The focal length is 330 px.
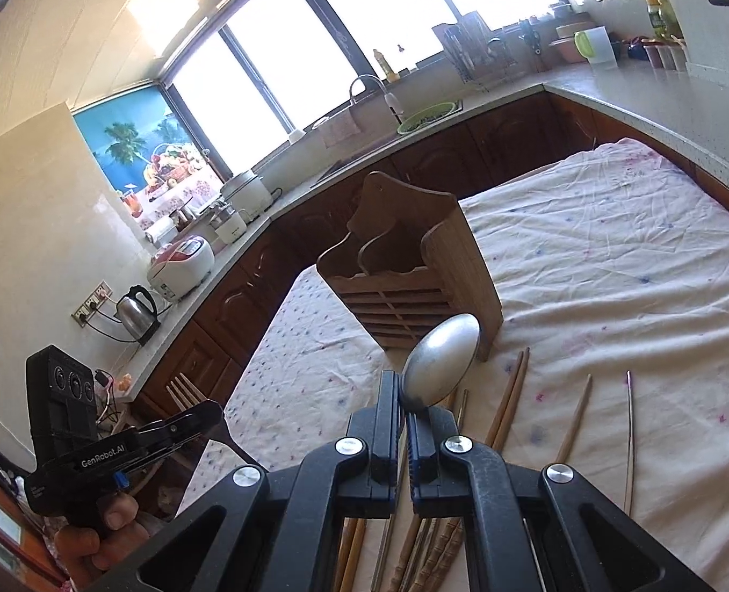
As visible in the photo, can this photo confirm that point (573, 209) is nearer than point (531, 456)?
No

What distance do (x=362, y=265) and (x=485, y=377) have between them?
0.486 ft

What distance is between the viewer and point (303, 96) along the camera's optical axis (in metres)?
1.861

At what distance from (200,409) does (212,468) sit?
28.0 centimetres

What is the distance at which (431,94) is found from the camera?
1.487 metres

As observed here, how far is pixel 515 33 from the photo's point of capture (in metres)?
1.050

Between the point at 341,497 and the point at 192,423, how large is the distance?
0.570 feet

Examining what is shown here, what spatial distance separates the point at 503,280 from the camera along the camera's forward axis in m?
0.359

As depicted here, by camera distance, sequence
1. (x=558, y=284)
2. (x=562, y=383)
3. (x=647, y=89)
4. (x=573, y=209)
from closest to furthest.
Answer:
(x=562, y=383) → (x=558, y=284) → (x=573, y=209) → (x=647, y=89)

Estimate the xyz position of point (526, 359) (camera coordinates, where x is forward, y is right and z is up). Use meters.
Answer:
(0.263, 0.141, -0.056)

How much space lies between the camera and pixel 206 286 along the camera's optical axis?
4.000ft

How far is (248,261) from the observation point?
1447 millimetres

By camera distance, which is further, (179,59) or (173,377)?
(179,59)

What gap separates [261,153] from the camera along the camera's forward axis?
2.174m

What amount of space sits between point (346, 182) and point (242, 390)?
111.4 centimetres

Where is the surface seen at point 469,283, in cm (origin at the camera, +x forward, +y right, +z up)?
(27.1, 8.8, 1.0)

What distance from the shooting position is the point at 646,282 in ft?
0.747

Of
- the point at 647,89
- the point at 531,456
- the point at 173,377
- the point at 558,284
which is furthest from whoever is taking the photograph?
the point at 173,377

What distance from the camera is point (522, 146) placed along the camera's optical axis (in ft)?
3.597

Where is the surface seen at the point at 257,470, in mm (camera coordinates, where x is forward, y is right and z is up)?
(70, -27, -42)

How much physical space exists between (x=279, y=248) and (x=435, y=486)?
1.651 meters

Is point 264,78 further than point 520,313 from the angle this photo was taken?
Yes

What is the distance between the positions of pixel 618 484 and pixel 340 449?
19.5cm
